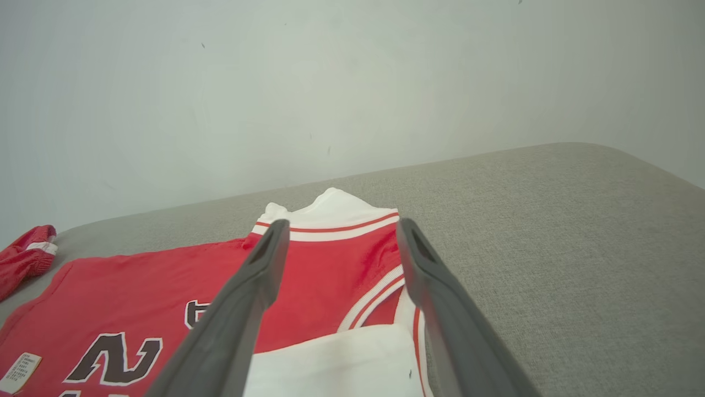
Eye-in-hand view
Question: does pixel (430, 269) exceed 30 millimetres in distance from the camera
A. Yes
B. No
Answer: A.

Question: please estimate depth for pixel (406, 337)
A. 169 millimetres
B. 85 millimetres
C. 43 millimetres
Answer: A.

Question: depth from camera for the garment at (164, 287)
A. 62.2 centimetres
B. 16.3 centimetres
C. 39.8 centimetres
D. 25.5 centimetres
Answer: D.

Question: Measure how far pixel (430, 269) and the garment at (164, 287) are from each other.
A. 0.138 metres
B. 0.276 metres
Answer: B.

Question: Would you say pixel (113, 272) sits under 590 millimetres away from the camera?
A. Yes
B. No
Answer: A.

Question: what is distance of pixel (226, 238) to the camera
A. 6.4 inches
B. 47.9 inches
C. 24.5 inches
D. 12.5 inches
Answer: D.

